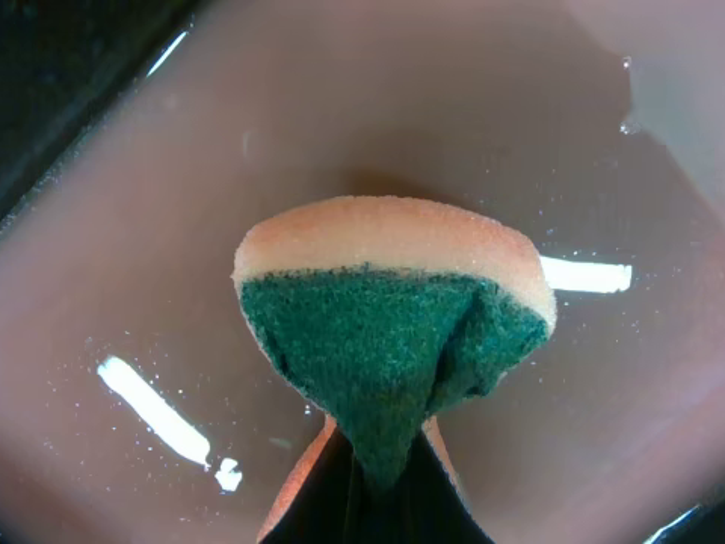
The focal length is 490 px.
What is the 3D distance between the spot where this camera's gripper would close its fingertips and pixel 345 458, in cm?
2.0

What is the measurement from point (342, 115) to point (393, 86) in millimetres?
13

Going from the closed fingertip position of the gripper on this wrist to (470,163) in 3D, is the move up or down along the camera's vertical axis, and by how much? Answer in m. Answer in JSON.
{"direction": "up", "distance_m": 0.059}

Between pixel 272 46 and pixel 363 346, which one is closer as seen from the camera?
pixel 363 346

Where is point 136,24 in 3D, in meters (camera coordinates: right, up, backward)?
(-0.046, 0.050, -0.100)

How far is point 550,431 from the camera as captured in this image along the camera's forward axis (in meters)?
0.123

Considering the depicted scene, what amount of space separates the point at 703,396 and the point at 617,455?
2.6 centimetres

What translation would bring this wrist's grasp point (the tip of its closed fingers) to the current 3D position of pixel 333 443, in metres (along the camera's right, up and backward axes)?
(-0.007, 0.005, 0.012)

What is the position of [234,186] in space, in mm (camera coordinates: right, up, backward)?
(-29, 20, -115)

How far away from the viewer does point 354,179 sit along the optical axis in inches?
4.48

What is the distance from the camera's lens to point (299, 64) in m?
0.109

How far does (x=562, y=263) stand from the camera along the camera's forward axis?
0.116 metres

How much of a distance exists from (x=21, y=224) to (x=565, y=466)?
146mm

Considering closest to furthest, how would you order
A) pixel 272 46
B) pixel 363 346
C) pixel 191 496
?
pixel 363 346
pixel 272 46
pixel 191 496

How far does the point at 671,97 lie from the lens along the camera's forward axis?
10.8 centimetres

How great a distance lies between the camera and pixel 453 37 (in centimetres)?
10.7

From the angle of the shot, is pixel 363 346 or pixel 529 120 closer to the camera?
pixel 363 346

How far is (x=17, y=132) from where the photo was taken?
3.91 inches

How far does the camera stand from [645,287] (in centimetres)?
11.6

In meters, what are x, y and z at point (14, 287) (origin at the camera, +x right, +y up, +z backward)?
(-0.084, -0.004, -0.120)

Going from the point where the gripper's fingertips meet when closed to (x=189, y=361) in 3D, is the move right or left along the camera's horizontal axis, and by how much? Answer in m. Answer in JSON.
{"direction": "left", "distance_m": 0.045}

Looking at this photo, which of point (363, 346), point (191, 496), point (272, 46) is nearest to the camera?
point (363, 346)

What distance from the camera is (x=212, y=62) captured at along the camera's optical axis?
0.109 metres

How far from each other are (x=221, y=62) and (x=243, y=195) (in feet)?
0.096

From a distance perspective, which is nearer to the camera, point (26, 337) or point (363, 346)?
point (363, 346)

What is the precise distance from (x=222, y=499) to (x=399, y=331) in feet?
0.279

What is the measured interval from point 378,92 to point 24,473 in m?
0.132
